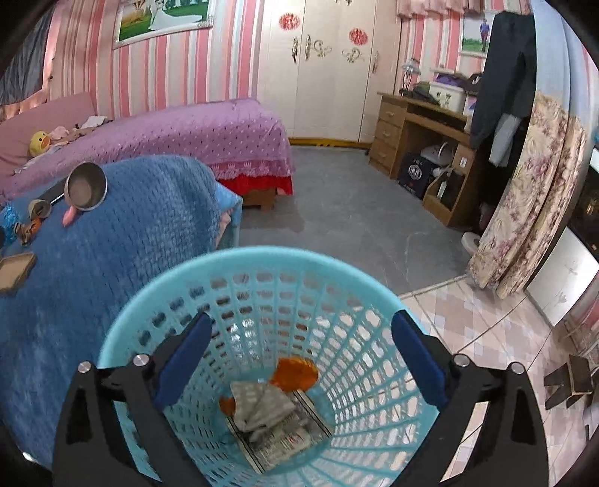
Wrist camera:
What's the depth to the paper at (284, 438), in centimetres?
About 22.5 centimetres
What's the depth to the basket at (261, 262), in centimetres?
About 21.2 centimetres
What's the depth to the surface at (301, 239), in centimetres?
About 106.0 centimetres
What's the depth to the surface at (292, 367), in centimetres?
About 29.9 centimetres
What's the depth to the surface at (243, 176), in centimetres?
About 100.9 centimetres
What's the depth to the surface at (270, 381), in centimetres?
About 31.1 centimetres
